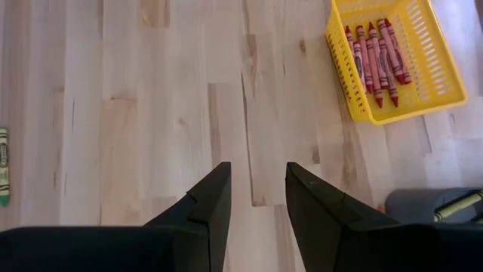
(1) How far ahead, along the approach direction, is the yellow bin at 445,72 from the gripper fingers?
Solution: Around 0.184 m.
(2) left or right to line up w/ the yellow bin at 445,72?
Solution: Right.
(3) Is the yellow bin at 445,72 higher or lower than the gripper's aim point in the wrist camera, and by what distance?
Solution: Up: 0.026 m.
